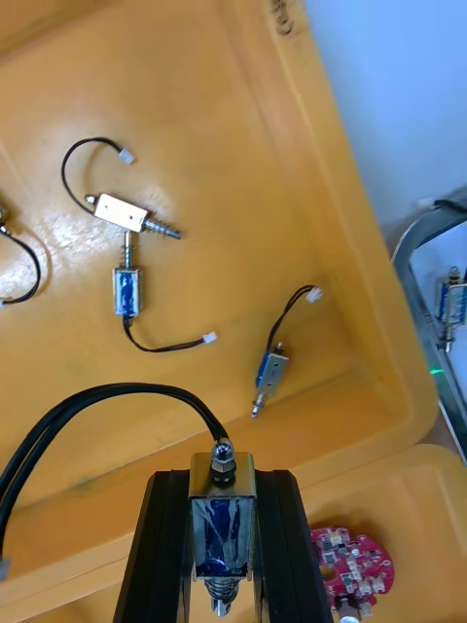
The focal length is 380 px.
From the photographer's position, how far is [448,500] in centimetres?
22.4

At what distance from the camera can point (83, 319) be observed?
0.257 meters

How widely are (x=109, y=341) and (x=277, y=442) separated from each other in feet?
0.426

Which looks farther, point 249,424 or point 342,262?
point 249,424

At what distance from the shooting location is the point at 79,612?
326 millimetres

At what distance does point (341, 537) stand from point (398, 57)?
0.333 m

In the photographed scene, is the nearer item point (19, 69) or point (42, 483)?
point (19, 69)

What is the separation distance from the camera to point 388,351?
198 mm

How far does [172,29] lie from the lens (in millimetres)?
215

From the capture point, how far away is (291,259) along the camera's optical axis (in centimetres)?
24.9

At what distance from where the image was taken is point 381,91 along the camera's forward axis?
226 millimetres

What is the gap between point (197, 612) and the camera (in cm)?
32.9

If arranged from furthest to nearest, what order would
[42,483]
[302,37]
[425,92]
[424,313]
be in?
[42,483] → [424,313] → [425,92] → [302,37]

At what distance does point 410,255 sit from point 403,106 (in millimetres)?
90

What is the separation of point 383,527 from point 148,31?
390 mm

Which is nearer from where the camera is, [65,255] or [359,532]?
[65,255]

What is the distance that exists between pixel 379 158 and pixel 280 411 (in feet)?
0.588

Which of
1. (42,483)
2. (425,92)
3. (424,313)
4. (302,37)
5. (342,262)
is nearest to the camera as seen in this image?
(302,37)

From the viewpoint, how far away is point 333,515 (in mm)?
304

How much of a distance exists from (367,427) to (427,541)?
0.588ft

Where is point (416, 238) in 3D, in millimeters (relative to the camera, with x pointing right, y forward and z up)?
(113, 223, 38)

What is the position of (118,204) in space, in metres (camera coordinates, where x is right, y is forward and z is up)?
(-0.062, 0.223, 0.057)

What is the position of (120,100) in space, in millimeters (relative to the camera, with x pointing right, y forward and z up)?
(-61, 223, 118)
